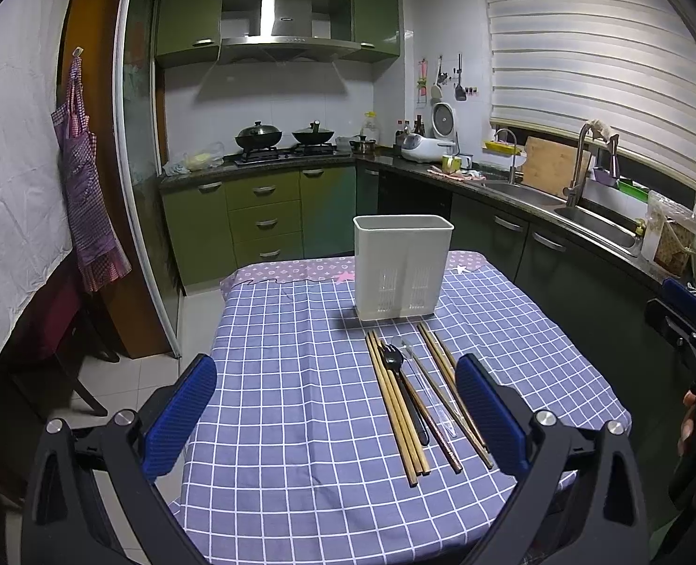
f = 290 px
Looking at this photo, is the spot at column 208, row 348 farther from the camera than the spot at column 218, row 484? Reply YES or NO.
YES.
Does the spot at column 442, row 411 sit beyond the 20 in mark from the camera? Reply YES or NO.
NO.
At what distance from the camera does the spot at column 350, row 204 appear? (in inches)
78.1
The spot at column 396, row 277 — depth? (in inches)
16.9
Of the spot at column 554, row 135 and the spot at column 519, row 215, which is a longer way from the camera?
spot at column 554, row 135
